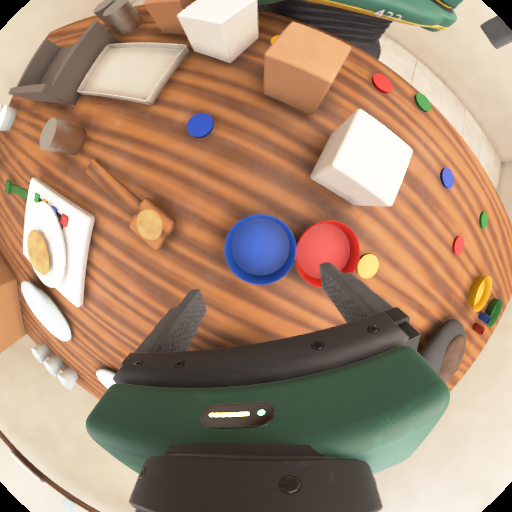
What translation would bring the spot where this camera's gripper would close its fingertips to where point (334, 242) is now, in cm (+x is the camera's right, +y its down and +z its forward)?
(12.1, -5.1, 12.9)

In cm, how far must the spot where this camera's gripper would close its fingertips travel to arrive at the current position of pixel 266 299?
17.1

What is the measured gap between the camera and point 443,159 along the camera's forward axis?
271 millimetres

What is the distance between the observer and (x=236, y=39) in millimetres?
197

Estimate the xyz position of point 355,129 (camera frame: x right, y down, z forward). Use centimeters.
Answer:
(11.1, -14.1, 18.0)

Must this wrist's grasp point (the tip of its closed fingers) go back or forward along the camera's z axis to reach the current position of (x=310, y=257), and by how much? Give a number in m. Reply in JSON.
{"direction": "forward", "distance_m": 0.136}

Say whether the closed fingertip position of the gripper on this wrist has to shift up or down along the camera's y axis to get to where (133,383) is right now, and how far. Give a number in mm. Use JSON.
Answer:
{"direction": "down", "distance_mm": 18}

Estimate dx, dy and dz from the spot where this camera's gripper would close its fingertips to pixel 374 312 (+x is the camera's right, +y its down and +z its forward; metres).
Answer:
(0.052, -0.003, -0.099)

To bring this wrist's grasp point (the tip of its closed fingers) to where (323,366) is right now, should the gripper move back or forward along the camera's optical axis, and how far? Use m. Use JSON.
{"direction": "back", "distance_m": 0.131}

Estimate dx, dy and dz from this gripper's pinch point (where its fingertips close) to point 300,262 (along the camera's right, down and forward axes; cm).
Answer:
(6.6, -1.9, 13.8)

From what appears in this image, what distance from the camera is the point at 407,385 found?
0.033 metres

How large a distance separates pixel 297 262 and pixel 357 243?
0.098 metres

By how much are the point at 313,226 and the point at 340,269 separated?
0.315ft

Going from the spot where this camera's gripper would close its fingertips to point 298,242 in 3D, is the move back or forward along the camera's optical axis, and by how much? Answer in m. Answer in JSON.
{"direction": "forward", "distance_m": 0.106}

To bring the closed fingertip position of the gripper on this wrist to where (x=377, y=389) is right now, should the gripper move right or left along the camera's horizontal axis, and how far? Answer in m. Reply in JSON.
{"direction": "right", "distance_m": 0.025}

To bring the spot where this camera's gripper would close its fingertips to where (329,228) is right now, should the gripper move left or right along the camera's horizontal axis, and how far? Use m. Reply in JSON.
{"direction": "right", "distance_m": 0.111}

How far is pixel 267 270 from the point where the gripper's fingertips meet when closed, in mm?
144

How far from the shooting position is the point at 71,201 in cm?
30.7

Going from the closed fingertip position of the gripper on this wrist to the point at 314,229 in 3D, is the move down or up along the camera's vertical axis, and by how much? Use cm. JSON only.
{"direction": "up", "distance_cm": 7.1}

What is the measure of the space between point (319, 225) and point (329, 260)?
0.196 feet
